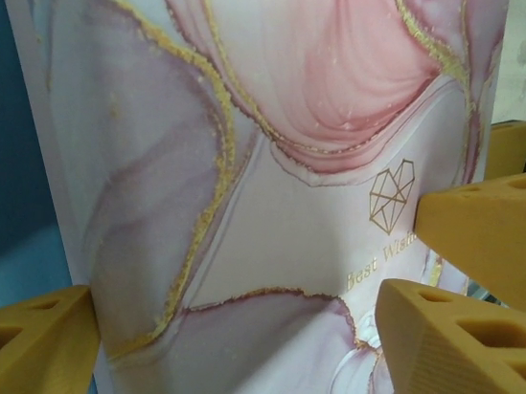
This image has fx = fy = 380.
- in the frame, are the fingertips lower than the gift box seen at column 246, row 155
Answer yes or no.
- Yes.
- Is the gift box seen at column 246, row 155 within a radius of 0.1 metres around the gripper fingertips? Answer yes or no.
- Yes.
